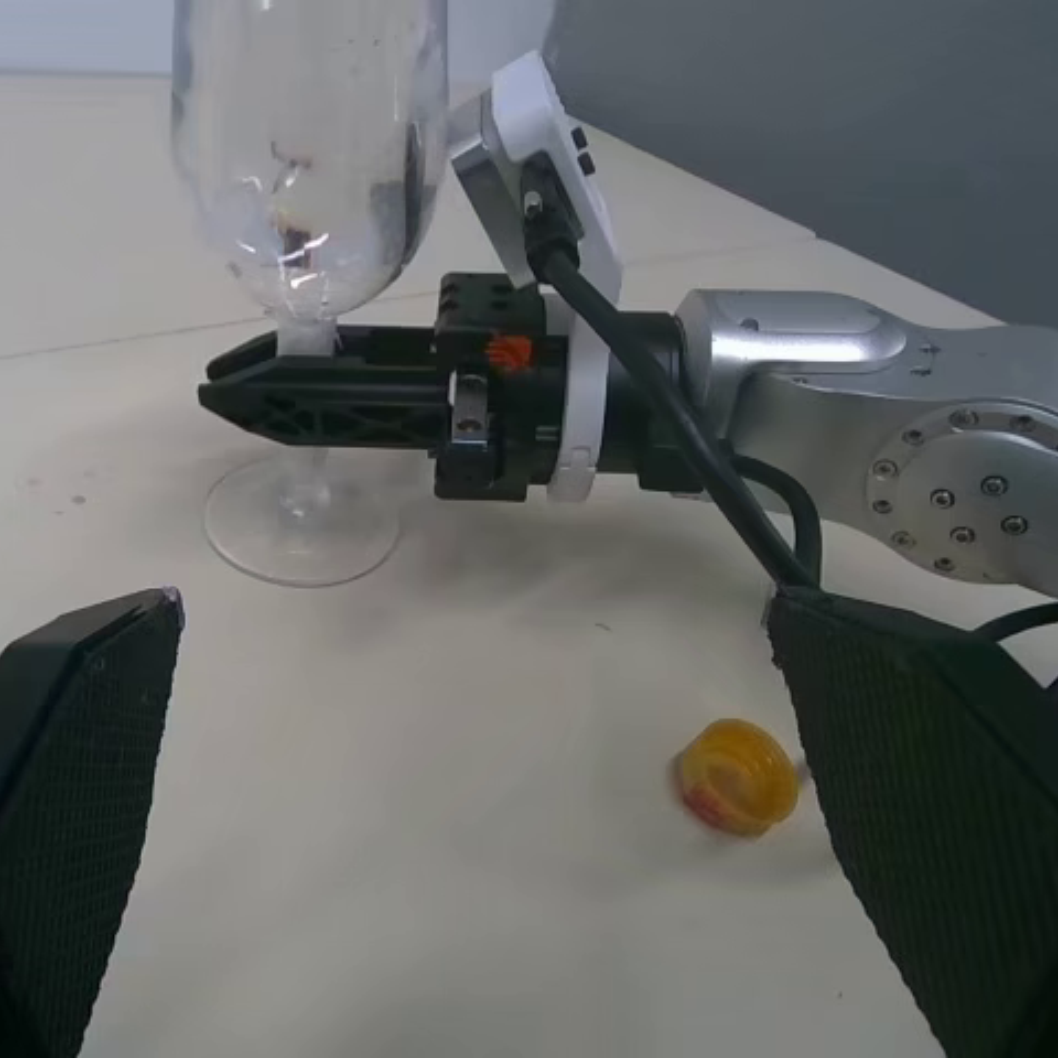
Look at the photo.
> Looking at the yellow cap at (737, 772), how wide is it (millimeters)?
32 mm.
> Depth to the yellow cap at (737, 772), please. [millimeters]
251 mm.
